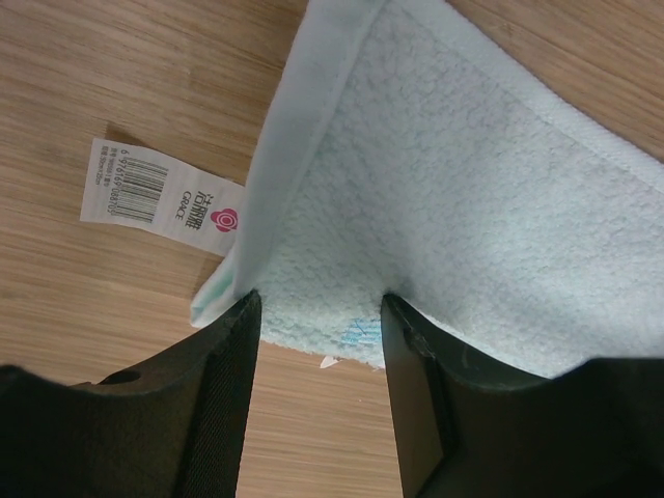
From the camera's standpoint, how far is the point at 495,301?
0.147 metres

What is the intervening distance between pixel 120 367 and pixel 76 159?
4.29 inches

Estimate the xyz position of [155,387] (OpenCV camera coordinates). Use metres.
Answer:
(-0.028, 0.021, 0.064)

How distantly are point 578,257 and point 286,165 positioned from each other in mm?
100

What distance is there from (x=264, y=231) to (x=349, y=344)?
0.207 feet

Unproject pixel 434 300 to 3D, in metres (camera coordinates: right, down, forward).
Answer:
(0.036, 0.018, 0.146)

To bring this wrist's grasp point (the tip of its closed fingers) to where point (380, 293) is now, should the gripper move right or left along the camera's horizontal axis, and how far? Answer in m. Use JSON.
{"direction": "right", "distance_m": 0.020}

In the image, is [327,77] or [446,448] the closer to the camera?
[446,448]

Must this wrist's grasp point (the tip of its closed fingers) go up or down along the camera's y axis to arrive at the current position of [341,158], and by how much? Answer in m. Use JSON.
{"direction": "up", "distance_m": 0.044}

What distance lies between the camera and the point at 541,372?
175 millimetres

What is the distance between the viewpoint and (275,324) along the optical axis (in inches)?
6.01

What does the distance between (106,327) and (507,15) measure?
17.1cm

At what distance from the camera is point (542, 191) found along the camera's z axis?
0.389ft

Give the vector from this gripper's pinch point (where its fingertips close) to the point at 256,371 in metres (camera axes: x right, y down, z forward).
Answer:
(-0.032, 0.038, 0.039)

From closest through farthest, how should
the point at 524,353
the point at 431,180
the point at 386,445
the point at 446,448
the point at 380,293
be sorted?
the point at 446,448, the point at 431,180, the point at 380,293, the point at 524,353, the point at 386,445

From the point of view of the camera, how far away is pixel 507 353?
16.6 cm

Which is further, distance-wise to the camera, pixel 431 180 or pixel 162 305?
pixel 162 305

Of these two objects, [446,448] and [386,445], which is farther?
[386,445]

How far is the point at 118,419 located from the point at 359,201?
0.285 feet

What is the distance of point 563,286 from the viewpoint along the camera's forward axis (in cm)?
14.3

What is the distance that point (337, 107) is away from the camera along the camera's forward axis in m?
0.102

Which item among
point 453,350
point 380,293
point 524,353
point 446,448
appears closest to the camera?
point 446,448

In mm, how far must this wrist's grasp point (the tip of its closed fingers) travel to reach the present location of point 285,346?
28

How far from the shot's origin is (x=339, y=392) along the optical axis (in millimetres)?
203

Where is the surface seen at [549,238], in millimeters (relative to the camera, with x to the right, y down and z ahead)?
(69, -4, 129)

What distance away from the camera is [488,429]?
0.054 meters
